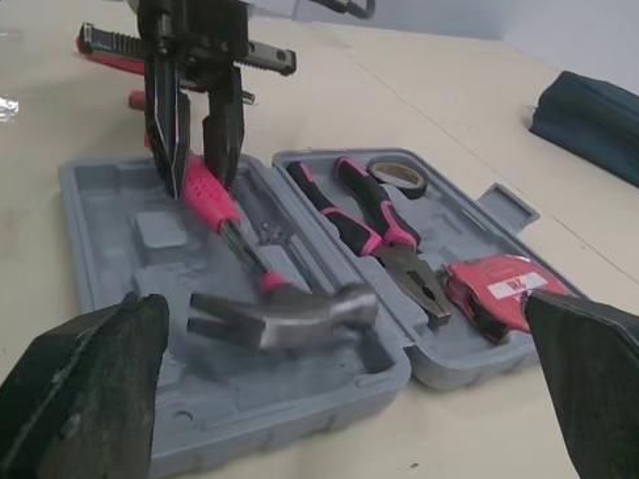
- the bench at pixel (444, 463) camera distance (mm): 203
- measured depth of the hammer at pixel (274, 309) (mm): 189
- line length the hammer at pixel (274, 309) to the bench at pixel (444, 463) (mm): 94
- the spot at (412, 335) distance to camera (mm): 230
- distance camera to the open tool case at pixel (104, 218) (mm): 276
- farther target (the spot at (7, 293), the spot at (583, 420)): spot at (7, 293)
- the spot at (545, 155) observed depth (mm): 522
